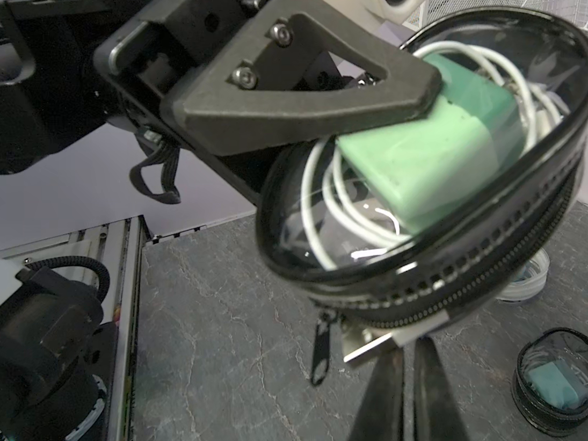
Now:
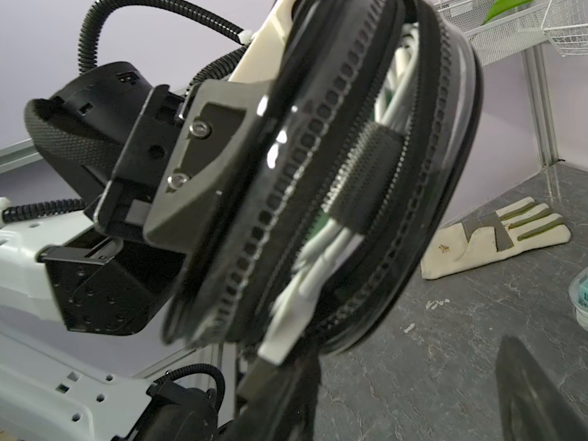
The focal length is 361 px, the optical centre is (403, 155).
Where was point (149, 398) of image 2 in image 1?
[19, 283]
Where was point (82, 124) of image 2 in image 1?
moved
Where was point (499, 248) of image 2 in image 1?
hidden
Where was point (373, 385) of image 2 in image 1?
[279, 310]
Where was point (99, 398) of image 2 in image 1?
out of view
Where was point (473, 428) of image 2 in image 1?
[374, 361]
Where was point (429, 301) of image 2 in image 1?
hidden
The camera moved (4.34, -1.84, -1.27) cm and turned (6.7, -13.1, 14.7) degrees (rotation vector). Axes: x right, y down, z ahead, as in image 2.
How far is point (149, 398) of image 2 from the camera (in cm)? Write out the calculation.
Match in image 1: (19, 283)
Lens distortion: small, but non-square pixels can throw off triangulation
Depth ≈ 33.8 cm
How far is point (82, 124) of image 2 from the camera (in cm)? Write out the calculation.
Match in image 1: it moved, so can't triangulate
Depth ≈ 19.0 cm
